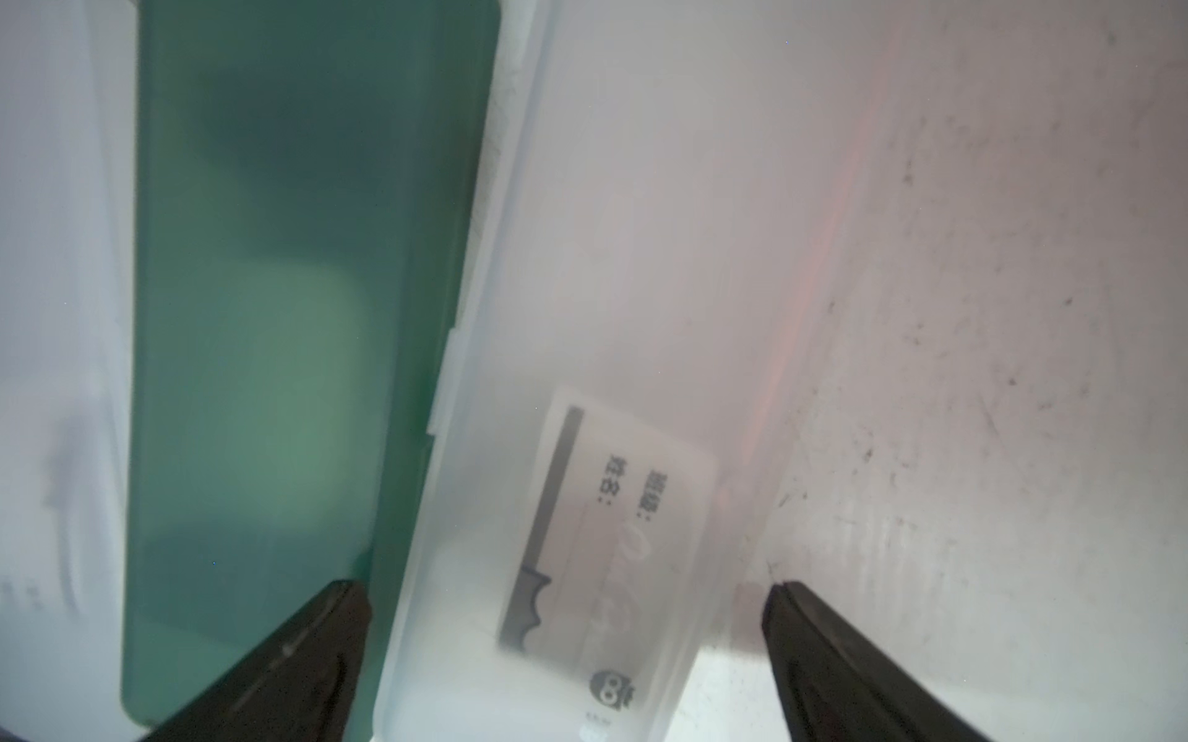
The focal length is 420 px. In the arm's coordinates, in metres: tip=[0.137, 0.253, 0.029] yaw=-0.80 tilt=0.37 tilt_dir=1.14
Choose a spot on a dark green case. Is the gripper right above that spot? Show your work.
Dark green case: at (289, 321)
Spot straight below the gripper: (594, 555)
Offset right in the image: about -0.072 m
Offset up in the image: about 0.061 m
Image right, in the arm's axes = (cos(yaw), sin(yaw)) = (cos(-0.80), sin(-0.80)) = (0.697, -0.717)
Image up, in the arm's axes = (-sin(yaw), cos(yaw)) = (0.717, 0.697)
Move = offset right * image right + offset up * image up = -0.072 * (0.697, -0.717) + 0.061 * (0.717, 0.697) = (-0.006, 0.094) m
New position = tip + move = (0.137, 0.253) + (-0.006, 0.094) = (0.131, 0.347) m
Distance to move = sqrt((-0.006)^2 + 0.094^2) = 0.094 m
Lined up (within 0.02 m)? 0.094 >= 0.02, so no
